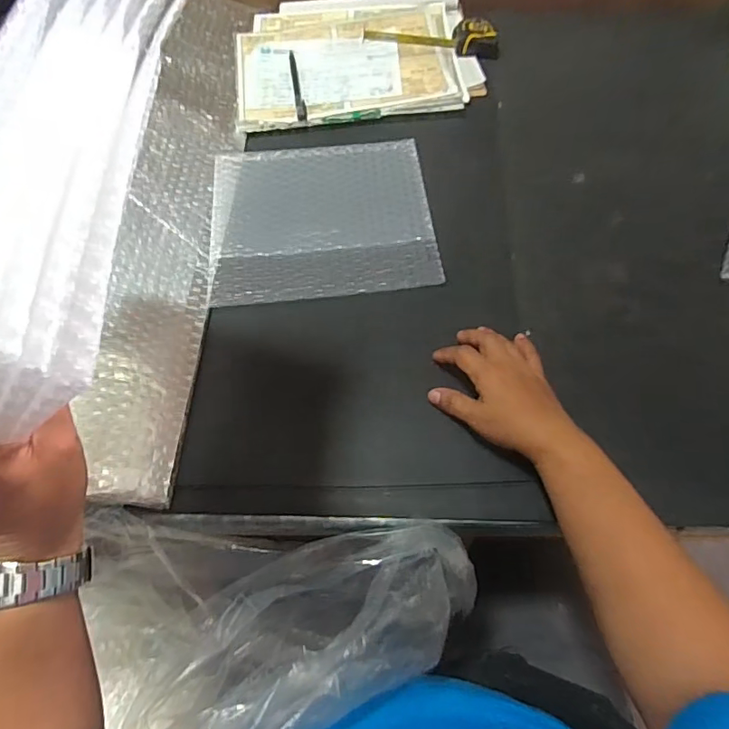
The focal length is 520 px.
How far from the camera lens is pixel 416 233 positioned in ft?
1.95

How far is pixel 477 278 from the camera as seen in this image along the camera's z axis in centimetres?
54.9

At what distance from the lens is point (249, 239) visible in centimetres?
59.5

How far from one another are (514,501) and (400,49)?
0.67m

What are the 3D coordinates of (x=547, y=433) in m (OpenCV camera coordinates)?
(0.142, 0.054, 0.404)

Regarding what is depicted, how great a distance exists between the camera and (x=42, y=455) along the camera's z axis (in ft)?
0.90

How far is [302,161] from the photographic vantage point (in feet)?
2.17

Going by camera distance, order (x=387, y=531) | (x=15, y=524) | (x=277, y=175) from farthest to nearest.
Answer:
(x=277, y=175) → (x=387, y=531) → (x=15, y=524)

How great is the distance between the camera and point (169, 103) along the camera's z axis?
0.69 meters

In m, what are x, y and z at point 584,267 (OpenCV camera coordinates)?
(0.234, -0.103, 0.556)

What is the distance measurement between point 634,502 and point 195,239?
503 millimetres

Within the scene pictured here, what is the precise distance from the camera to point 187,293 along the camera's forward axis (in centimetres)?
55.2

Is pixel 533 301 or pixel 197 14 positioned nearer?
pixel 533 301

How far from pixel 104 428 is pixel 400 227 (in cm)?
37.2

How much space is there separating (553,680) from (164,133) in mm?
722

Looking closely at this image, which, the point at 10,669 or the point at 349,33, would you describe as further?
the point at 349,33

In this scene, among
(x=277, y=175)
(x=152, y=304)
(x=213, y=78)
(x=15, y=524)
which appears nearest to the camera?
(x=15, y=524)

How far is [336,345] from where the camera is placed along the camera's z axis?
1.710ft

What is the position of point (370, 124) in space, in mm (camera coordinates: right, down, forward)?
(8, -316, 688)

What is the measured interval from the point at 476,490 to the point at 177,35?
2.494 ft

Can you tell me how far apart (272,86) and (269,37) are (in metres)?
0.12

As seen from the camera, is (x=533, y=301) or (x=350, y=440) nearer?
(x=350, y=440)

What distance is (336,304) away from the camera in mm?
545
